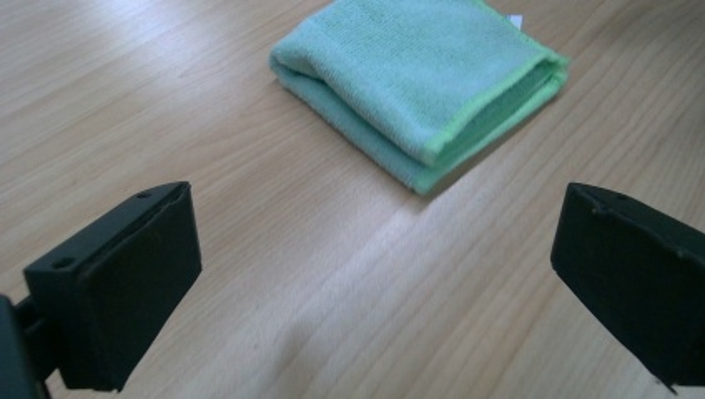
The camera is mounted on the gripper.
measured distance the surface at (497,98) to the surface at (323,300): 0.127 meters
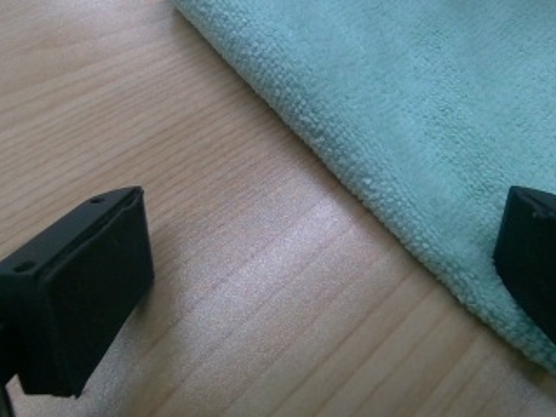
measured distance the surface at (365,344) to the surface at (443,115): 0.066 meters
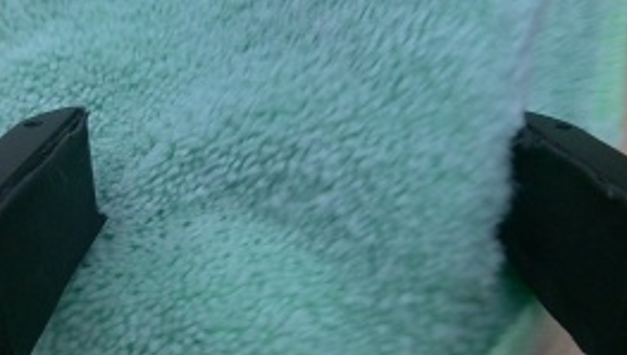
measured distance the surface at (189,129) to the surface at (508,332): 0.063 meters
